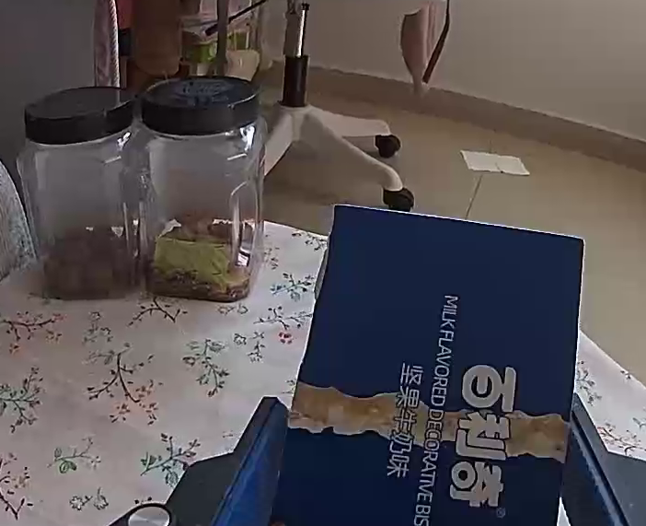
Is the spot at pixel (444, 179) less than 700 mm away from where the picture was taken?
no
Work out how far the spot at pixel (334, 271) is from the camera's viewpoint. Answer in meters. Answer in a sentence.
From where the picture was taken, the spot at pixel (334, 271) is about 0.116 m away.
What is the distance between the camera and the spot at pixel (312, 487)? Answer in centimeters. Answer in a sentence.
The z-distance from the camera to the spot at pixel (312, 487) is 9.9 cm.
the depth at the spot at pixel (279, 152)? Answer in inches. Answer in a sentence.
The spot at pixel (279, 152) lies at roughly 46.4 in from the camera.
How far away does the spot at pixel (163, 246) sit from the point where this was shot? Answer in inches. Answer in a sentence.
The distance between the lens and the spot at pixel (163, 246) is 18.0 in.
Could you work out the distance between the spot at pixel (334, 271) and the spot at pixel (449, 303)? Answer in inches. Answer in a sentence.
Measured in 3D, the distance from the spot at pixel (334, 271) to the spot at pixel (449, 303) is 1.0 in.
